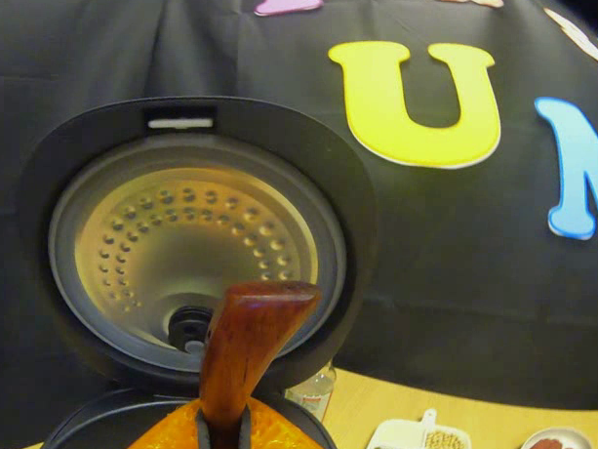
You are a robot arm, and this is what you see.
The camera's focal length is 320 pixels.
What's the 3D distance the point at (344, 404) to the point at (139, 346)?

40.3 cm

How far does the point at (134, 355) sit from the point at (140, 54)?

99.0 cm

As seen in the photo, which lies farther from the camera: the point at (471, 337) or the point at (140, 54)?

The point at (140, 54)

